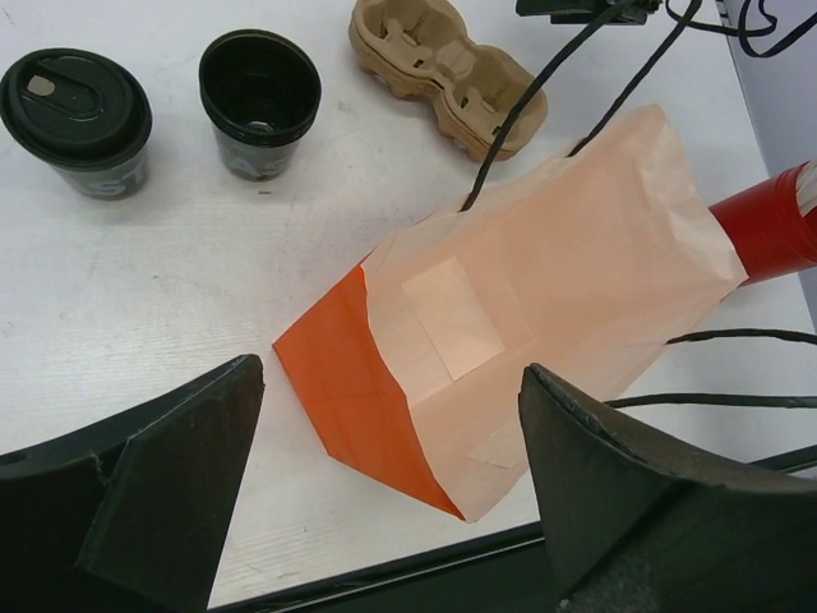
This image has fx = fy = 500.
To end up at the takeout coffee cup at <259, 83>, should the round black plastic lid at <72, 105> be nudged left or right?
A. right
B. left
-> A
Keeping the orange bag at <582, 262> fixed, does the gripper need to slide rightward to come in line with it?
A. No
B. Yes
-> B
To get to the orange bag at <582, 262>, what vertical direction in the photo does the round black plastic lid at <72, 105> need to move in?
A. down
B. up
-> A
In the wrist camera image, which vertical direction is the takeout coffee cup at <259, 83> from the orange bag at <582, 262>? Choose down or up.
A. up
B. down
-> A
